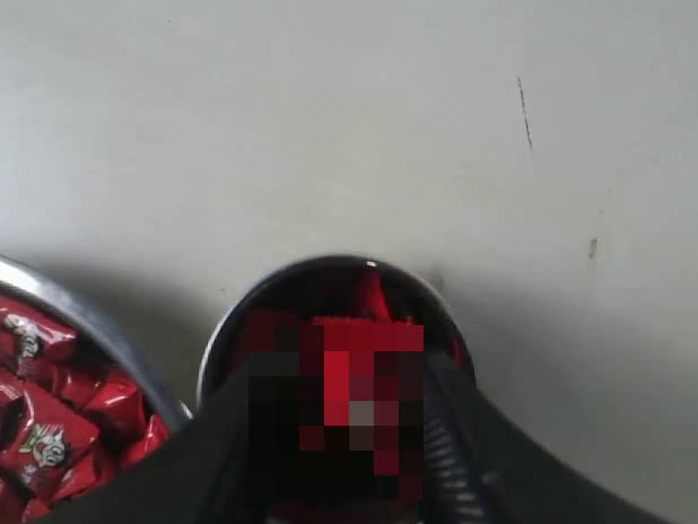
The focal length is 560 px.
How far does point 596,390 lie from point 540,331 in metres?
0.029

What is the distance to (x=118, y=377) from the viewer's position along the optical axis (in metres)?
0.197

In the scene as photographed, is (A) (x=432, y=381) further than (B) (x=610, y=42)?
No

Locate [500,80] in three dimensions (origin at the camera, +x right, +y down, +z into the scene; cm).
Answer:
(5.9, -7.0, 21.2)

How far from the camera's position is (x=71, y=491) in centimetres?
18.5

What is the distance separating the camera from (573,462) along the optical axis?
0.206 meters

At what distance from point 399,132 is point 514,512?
168 millimetres

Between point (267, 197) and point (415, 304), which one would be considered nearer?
point (415, 304)

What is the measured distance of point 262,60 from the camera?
0.214m

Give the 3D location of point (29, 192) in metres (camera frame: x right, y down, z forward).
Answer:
(-0.121, -0.027, 0.213)

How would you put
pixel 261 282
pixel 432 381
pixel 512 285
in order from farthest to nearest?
pixel 512 285
pixel 261 282
pixel 432 381

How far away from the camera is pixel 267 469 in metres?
0.100

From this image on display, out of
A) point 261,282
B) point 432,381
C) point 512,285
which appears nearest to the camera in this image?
point 432,381

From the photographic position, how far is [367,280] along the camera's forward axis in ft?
0.472

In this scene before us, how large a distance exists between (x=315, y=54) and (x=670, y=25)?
13.7 cm

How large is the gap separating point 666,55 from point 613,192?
57 millimetres

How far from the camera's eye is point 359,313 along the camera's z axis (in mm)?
150

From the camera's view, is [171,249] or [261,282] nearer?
[261,282]

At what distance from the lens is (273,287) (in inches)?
5.41

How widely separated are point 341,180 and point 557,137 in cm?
8.4

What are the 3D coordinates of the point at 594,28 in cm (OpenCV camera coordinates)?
(9.5, -9.0, 21.3)

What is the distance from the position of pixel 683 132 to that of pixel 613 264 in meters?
0.057

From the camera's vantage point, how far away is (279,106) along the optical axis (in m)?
0.213
